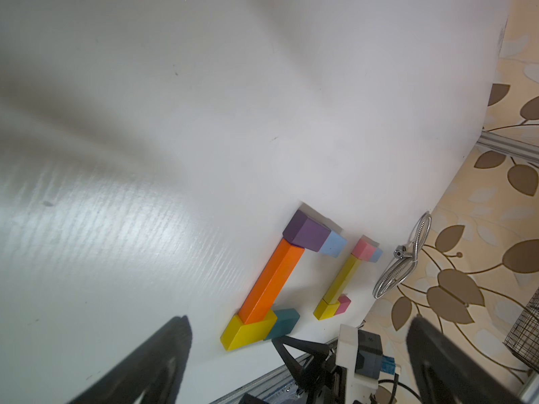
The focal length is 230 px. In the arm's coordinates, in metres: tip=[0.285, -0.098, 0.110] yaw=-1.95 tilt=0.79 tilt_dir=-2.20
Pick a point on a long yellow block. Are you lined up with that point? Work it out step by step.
Long yellow block: pixel (352, 263)
Spot straight below the gripper: (197, 215)
Error right in the image ≈ 0.204 m
Error up in the image ≈ -0.212 m
Image right, in the arm's axes = (cos(yaw), sin(yaw)) = (cos(-1.95), sin(-1.95)) = (-0.370, -0.929)
Image up, in the arm's axes = (-sin(yaw), cos(yaw)) = (0.929, -0.370)
Move = error right × image right + error up × image up = 0.204 × (-0.370, -0.929) + (-0.212) × (0.929, -0.370) = (-0.272, -0.111) m
Target = tip + move = (0.285, -0.098) + (-0.272, -0.111) = (0.013, -0.209) m
Length of the move = √((-0.272)² + (-0.111)²) = 0.294 m
Lined up (within 0.02 m)? 0.294 ≥ 0.02, so no
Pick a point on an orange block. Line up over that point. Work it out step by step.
Orange block: pixel (287, 254)
Spot straight below the gripper: (197, 215)
Error right in the image ≈ 0.064 m
Error up in the image ≈ -0.078 m
Image right, in the arm's axes = (cos(yaw), sin(yaw)) = (cos(-1.95), sin(-1.95)) = (-0.370, -0.929)
Image up, in the arm's axes = (-sin(yaw), cos(yaw)) = (0.929, -0.370)
Move = error right × image right + error up × image up = 0.064 × (-0.370, -0.929) + (-0.078) × (0.929, -0.370) = (-0.096, -0.031) m
Target = tip + move = (0.285, -0.098) + (-0.096, -0.031) = (0.189, -0.129) m
Length of the move = √((-0.096)² + (-0.031)²) = 0.101 m
Lined up to begin with (within 0.02 m)? 0.101 ≥ 0.02, so no
